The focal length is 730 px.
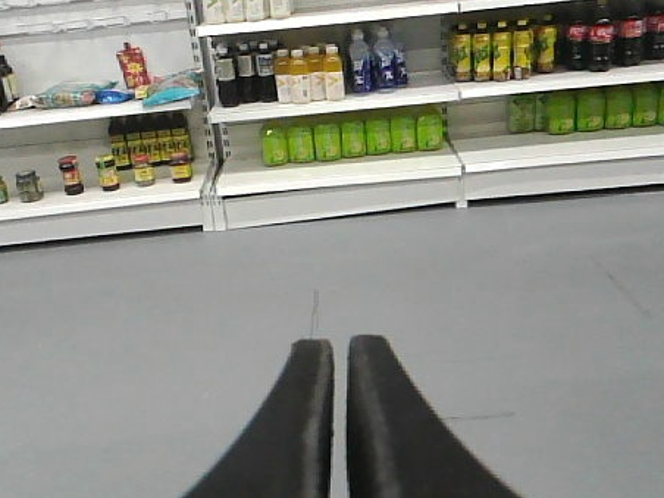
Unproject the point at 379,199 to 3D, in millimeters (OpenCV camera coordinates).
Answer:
(172, -181, 2633)

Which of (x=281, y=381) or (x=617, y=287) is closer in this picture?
(x=281, y=381)

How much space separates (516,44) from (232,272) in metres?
1.276

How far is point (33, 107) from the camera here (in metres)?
2.642

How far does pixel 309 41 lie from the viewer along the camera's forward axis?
2.690 meters

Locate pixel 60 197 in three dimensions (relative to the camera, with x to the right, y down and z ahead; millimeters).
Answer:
(-1000, -191, 2689)

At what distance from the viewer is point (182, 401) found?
174.5 cm

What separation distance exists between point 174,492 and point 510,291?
107.8 cm

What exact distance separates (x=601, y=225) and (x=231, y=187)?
1.282 metres

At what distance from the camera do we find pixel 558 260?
2.216 m

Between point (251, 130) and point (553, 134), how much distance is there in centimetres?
116.4

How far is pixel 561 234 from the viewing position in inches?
93.70

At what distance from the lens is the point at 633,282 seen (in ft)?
6.756

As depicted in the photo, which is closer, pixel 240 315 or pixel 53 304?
pixel 240 315

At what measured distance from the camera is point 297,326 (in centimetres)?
201.0

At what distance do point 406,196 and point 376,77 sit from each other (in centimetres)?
44.5

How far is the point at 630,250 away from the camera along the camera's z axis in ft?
7.360

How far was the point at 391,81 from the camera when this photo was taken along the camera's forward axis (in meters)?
2.598

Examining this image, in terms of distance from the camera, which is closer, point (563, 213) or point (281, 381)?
point (281, 381)

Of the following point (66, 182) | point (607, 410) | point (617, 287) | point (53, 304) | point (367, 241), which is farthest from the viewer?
point (66, 182)

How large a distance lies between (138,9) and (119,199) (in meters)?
0.720

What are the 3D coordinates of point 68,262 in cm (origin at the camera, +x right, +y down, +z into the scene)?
(-91.5, 4.5, 254.0)

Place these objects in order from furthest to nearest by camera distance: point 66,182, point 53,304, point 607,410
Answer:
point 66,182 → point 53,304 → point 607,410
